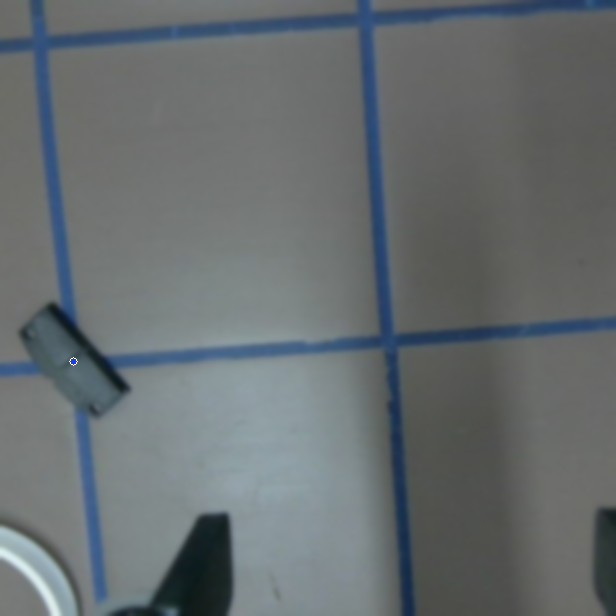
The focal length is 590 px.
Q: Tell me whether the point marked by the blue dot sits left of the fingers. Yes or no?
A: yes
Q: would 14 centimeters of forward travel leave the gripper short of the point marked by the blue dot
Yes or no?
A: yes
